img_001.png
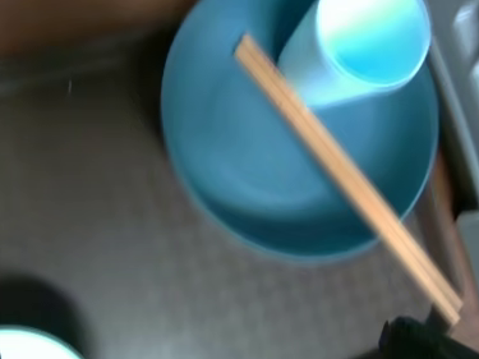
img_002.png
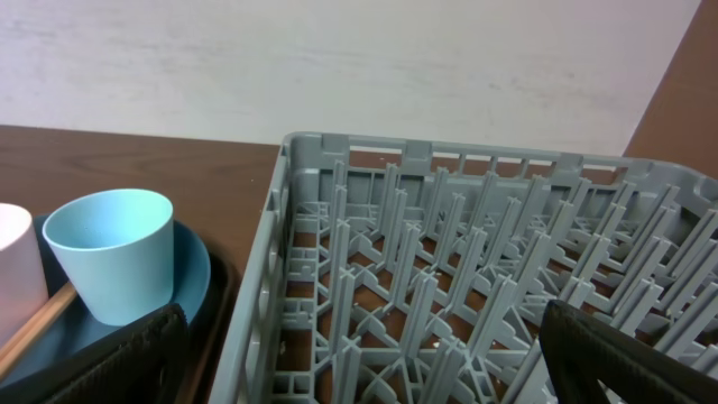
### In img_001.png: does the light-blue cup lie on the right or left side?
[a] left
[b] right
[b] right

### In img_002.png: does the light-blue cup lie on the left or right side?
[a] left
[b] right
[a] left

